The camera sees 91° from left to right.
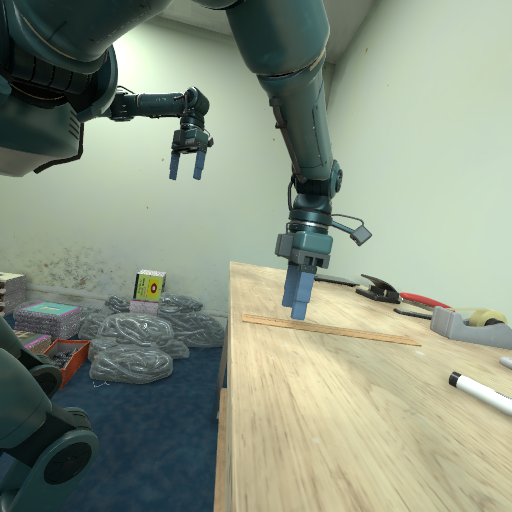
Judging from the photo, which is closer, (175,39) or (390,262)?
(390,262)

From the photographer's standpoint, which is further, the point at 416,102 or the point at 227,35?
the point at 227,35

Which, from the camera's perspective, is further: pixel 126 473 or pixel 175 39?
pixel 175 39

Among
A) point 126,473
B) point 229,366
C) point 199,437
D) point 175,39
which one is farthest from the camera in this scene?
point 175,39

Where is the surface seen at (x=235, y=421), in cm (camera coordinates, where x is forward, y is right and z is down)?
(18.1, -1.5, 11.9)

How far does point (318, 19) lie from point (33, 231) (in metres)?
2.729

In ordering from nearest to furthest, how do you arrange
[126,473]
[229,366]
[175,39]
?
[229,366] → [126,473] → [175,39]

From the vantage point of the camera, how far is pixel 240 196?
2.273 metres

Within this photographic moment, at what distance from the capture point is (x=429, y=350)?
417 millimetres

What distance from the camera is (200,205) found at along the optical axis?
7.359ft

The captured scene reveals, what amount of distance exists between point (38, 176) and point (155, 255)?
1135 mm

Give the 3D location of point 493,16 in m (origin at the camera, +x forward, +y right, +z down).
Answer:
(0.767, 0.726, -0.732)

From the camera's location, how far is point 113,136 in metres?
2.120

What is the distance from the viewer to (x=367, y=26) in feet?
5.571

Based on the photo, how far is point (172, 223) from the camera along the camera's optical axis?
7.322 ft

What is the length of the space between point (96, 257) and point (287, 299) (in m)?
2.269

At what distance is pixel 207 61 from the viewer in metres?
2.145

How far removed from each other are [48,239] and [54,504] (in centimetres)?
225.0

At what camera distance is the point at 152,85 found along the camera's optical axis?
6.945 ft

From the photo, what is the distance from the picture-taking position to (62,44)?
260 mm

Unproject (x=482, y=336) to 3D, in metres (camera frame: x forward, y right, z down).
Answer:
(0.506, 0.457, 0.162)

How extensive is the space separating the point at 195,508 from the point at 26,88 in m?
1.207

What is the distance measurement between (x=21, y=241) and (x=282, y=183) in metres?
2.295
